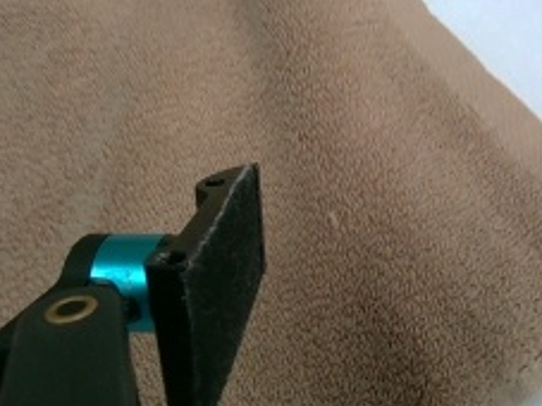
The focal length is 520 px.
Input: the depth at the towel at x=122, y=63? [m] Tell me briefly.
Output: Looking through the camera, the towel at x=122, y=63 is about 0.184 metres away.
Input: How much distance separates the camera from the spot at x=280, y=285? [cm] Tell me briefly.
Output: Relative to the camera, the spot at x=280, y=285 sits at a depth of 13.0 centimetres.
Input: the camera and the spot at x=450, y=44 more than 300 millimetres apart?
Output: No
